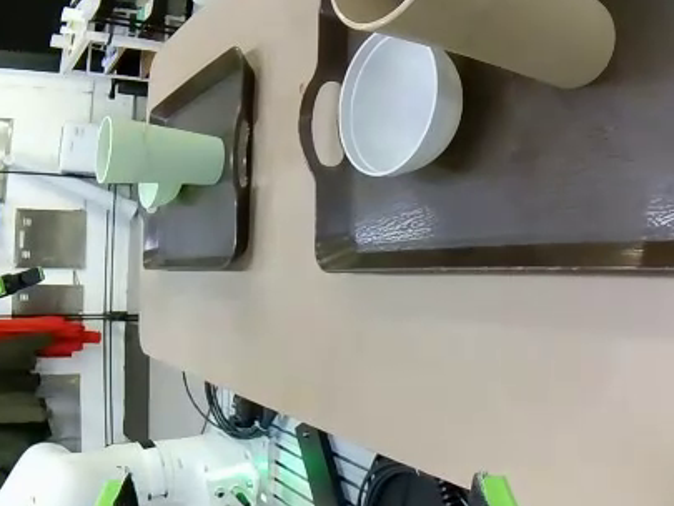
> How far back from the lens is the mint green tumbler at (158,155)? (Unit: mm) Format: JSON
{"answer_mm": 731}
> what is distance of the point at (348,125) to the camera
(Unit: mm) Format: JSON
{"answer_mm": 474}
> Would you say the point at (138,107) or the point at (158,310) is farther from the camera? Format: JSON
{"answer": "point at (138,107)"}
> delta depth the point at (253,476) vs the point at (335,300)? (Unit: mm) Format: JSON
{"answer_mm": 378}
